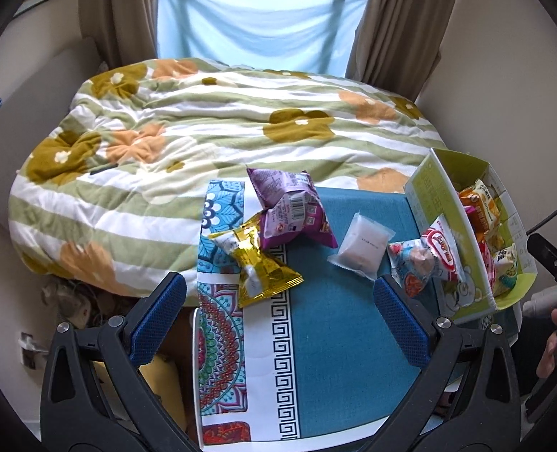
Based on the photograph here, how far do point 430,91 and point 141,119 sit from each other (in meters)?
1.623

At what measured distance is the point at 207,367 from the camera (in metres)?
0.221

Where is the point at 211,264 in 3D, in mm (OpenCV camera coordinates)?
(-94, 55, 296)

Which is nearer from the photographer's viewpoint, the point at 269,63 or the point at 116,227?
the point at 116,227

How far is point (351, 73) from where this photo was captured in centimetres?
111.5

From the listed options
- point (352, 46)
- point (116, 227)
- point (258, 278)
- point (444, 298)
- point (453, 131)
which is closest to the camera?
point (258, 278)

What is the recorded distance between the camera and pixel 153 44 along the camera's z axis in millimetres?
756

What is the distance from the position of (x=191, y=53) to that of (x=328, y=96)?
0.927m

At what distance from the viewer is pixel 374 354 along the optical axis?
0.255 m

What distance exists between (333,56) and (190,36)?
0.924m

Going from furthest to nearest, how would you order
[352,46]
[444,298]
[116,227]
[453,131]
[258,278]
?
[352,46], [453,131], [116,227], [444,298], [258,278]

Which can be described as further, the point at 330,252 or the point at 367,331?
the point at 330,252

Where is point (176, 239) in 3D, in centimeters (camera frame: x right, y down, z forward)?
(-25.5, 3.6, 51.1)

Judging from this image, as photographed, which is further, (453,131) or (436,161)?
(453,131)

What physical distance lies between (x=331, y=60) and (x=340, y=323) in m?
1.509

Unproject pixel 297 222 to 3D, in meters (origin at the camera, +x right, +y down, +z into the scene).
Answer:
(0.023, -0.004, 0.271)

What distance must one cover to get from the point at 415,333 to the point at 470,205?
371mm

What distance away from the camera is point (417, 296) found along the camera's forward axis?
30.3 centimetres

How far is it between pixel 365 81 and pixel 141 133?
129.0 centimetres

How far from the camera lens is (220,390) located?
0.213 meters

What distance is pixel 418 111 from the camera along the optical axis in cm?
97.0

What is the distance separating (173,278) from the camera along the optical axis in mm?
97

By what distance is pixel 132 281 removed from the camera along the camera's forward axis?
18.85 inches
